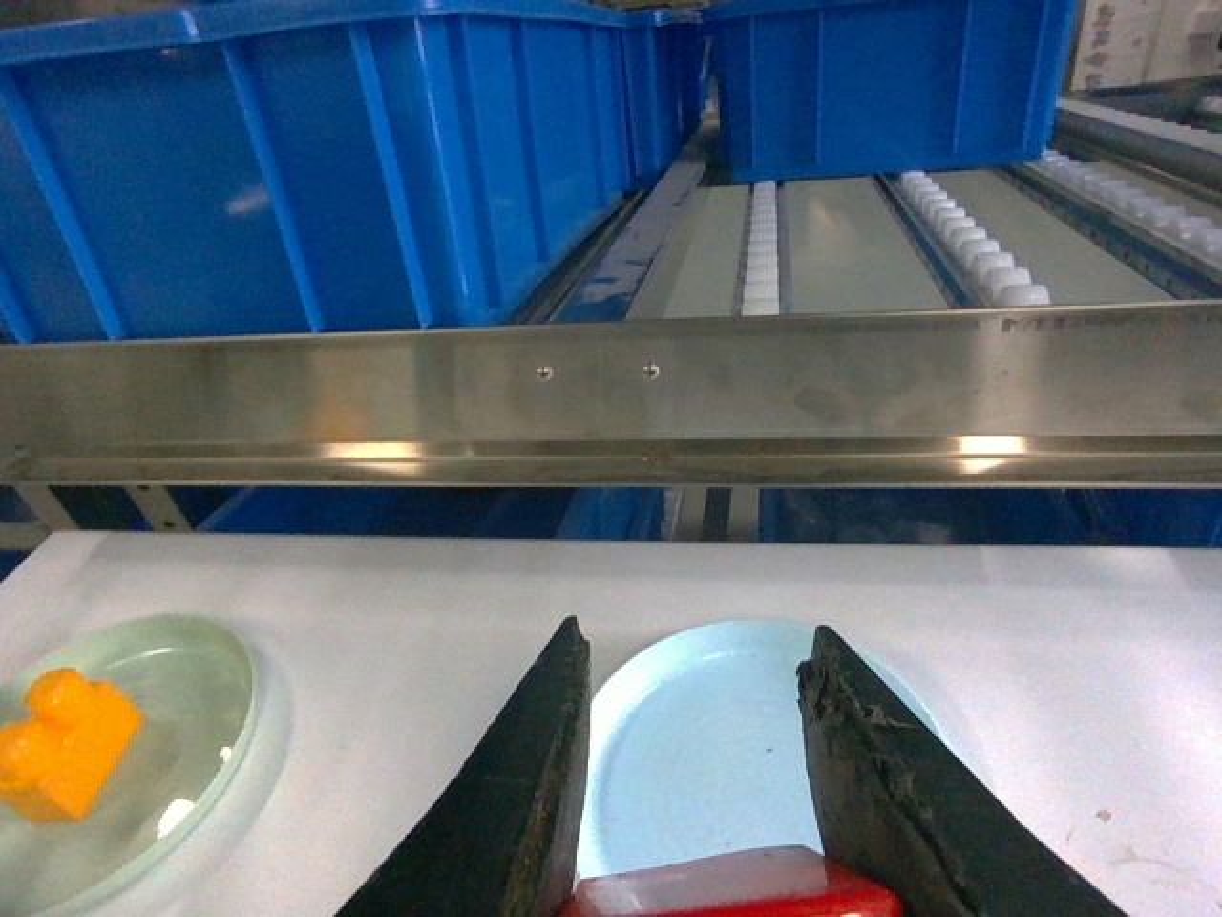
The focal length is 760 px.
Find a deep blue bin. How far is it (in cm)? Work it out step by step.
Position in the image: (837, 86)
Edge pixels: (720, 90), (1056, 90)
Apparent span = 1056 - 720 = 336 px
True span: about 32.7 cm
Distance from the camera = focal length * true span / apparent span = 760 * 32.7 / 336 = 74.0 cm
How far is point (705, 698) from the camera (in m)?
0.408
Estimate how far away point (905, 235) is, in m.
0.657
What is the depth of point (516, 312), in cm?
44.9
